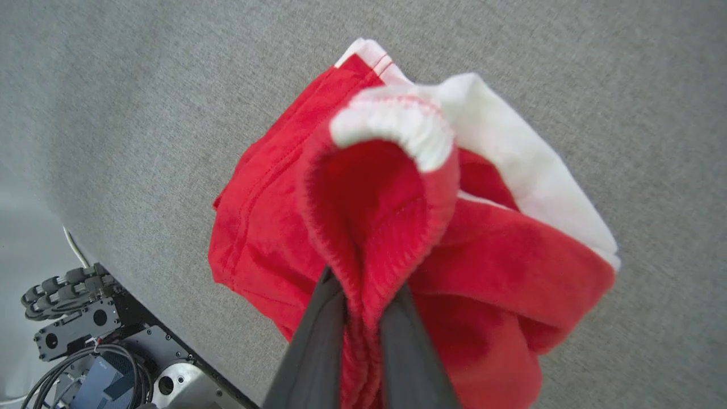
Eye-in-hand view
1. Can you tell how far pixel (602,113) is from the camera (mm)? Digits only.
144
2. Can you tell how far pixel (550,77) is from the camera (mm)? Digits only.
147
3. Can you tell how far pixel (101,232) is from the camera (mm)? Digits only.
198
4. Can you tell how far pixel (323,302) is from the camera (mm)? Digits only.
73
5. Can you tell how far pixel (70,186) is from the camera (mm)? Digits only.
200
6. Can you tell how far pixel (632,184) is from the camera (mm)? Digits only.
140
